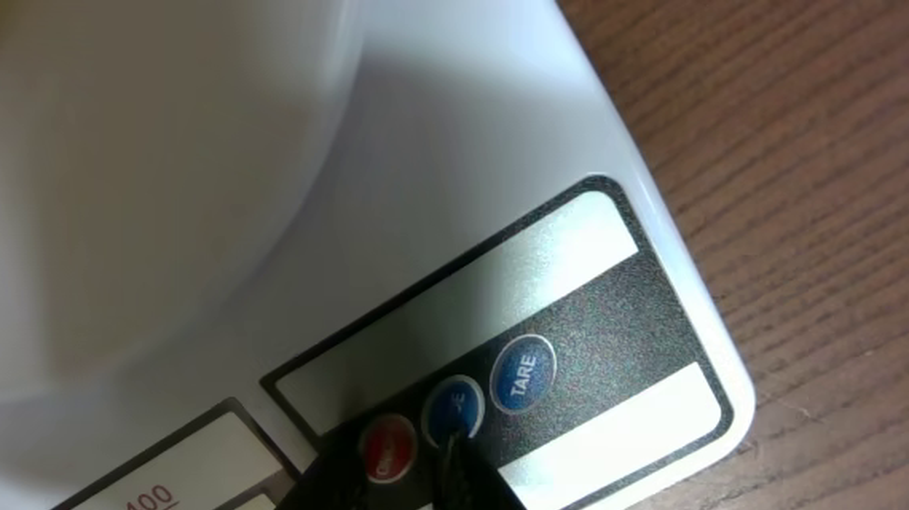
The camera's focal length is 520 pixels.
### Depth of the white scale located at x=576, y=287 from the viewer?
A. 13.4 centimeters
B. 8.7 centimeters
B.

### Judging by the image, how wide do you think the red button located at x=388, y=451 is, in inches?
0.4 inches.

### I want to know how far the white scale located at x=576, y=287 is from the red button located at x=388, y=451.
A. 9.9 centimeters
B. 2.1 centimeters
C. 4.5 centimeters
C.

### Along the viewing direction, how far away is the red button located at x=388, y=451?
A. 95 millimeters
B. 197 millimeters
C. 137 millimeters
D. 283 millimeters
A.

